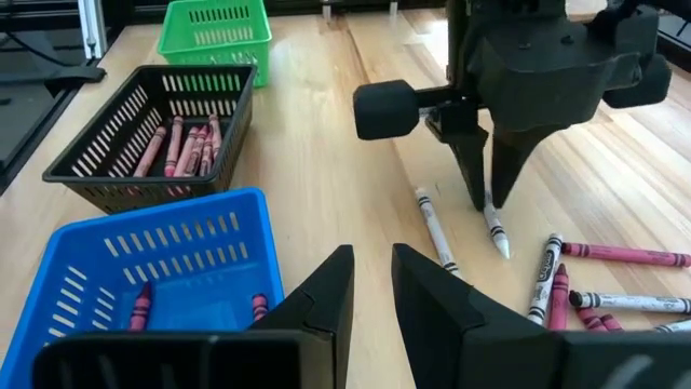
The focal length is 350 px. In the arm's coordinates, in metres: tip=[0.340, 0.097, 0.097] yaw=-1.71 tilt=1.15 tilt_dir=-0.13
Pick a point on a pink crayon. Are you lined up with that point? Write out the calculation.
Pink crayon: at (646, 257)
Going straight down, the gripper lands at: (366, 378)
Error right in the picture ≈ 0.192 m
Error up in the picture ≈ 0.074 m
Picture right, in the arm's axes = (cos(yaw), sin(yaw)) = (cos(-1.71), sin(-1.71)) = (-0.139, -0.990)
Picture up, in the arm's axes = (-sin(yaw), cos(yaw)) = (0.990, -0.139)
Move = error right × picture right + error up × picture up = 0.192 × (-0.139, -0.990) + 0.074 × (0.990, -0.139) = (0.047, -0.200) m
Goal = tip + move = (0.340, 0.097) + (0.047, -0.200) = (0.387, -0.103) m
Distance to move = √(0.047² + (-0.200)²) = 0.205 m
Lined up (within 0.02 m)? 0.205 ≥ 0.02, so no
